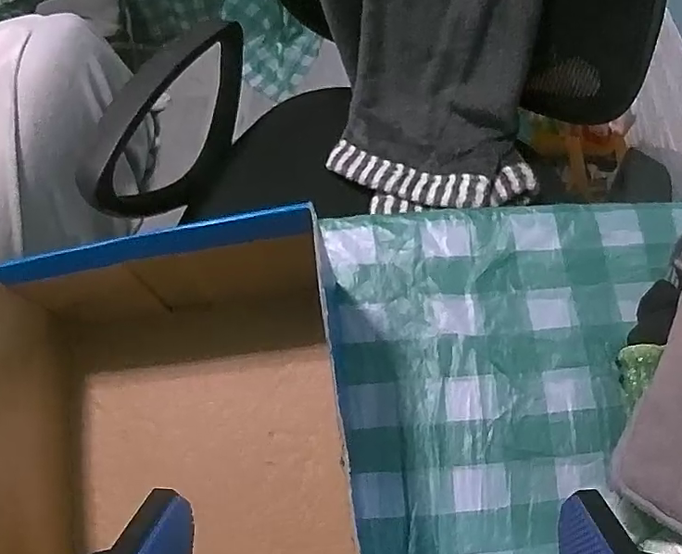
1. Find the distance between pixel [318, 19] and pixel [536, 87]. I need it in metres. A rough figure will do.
Straight line: 0.28 metres.
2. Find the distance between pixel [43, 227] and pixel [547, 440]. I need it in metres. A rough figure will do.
Straight line: 0.93 metres.
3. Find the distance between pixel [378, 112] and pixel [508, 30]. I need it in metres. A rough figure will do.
Straight line: 0.21 metres.
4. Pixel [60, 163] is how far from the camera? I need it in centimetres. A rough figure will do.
Maybe 99 centimetres.
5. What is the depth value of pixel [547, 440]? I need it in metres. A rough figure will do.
About 0.35 metres from the camera.
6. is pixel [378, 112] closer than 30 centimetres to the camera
nope
